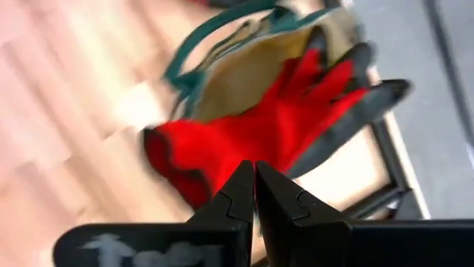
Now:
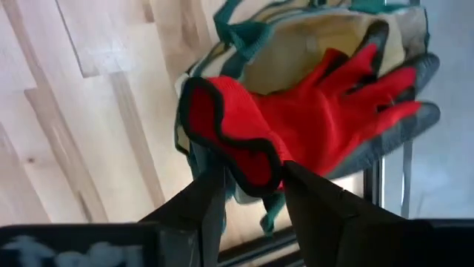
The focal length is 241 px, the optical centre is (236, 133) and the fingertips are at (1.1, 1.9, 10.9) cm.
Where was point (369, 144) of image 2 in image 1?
[322, 138]
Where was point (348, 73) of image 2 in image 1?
[301, 78]
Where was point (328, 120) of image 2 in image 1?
[283, 126]
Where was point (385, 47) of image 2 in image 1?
[327, 46]
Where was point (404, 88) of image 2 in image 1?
[346, 80]
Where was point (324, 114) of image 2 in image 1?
[281, 121]
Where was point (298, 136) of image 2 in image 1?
[260, 148]
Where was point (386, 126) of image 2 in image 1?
[336, 118]
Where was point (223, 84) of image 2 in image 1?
[171, 128]
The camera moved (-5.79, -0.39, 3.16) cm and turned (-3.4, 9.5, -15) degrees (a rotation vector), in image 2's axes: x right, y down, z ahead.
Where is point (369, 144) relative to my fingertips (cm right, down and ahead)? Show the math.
In image 1: (322, 138)
Lens distortion: small
With the camera's turn undone = (322, 138) rotated by (3.4, -9.5, 15) degrees = (277, 140)
Disparity in x = 277 - 369 = -92 px
Pixels from centre = 277 - 236 = 41 px
Depth = (focal length * move right - pixels from centre * move ahead) / disparity = (241 * (-5.79) - 41 * 3.16) / (-92) = (-1395.39 - 129.56) / (-92) = -1524.95 / (-92) = 16.6 cm
Right of the camera: about 9.3 cm
Down from the camera: about 0.7 cm
From the fingertips = (right, down, depth) - fingertips = (9.3, 0.7, 16.6) - (1.1, 1.9, 10.9) = (8.2, -1.2, 5.7) cm
If I closed now, would that point be between the fingertips? no
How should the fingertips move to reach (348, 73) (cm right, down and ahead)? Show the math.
In image 1: (301, 78)
Lens distortion: small
With the camera's turn undone = (301, 78) rotated by (3.4, -9.5, 15) degrees = (274, 78)
Disparity in x = 274 - 348 = -74 px
Pixels from centre = 274 - 236 = 38 px
Depth = (focal length * move right - pixels from centre * move ahead) / disparity = (241 * (-5.79) - 38 * 3.16) / (-74) = (-1395.39 - 120.08) / (-74) = -1515.47 / (-74) = 20.5 cm
Right of the camera = (x - centre x) * depth / focal length = (348 - 236) * 20.5 / 241 = 9.5 cm
Down from the camera = (y - centre y) * depth / focal length = (73 - 133) * 20.5 / 241 = -5.1 cm
From the fingertips = (right, down, depth) - fingertips = (9.5, -5.1, 20.5) - (1.1, 1.9, 10.9) = (8.4, -7.0, 9.6) cm
If I closed now, would that point be between the fingertips? no
